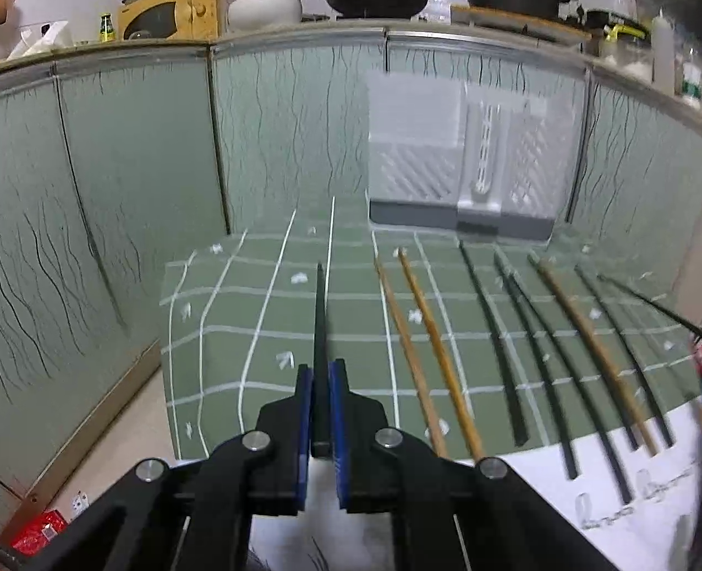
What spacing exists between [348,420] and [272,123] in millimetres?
824

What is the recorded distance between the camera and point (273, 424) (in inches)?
3.32

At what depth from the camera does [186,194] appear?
765 millimetres

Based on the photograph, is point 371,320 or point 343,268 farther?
point 343,268

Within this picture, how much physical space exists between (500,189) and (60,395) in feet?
2.747

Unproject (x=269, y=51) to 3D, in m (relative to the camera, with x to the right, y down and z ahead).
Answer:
(-0.179, -0.560, 0.650)

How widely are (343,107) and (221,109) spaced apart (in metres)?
0.339

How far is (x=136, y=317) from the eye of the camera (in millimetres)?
677

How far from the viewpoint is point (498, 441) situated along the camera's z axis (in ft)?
0.575

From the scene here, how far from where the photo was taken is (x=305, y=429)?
82 millimetres

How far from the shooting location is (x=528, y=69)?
0.517 m

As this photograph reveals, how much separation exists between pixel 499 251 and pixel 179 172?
72.5 centimetres

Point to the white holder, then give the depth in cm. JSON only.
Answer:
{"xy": [464, 160], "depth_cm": 34.2}

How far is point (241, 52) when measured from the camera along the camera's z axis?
2.179 ft

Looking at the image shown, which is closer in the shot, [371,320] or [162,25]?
[371,320]

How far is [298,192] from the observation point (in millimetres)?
842

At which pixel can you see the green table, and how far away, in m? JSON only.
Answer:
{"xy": [230, 314], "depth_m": 0.256}

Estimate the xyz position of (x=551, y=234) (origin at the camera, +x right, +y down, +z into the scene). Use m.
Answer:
(0.294, -0.074, 0.429)

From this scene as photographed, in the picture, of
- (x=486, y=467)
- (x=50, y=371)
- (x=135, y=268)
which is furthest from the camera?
(x=135, y=268)
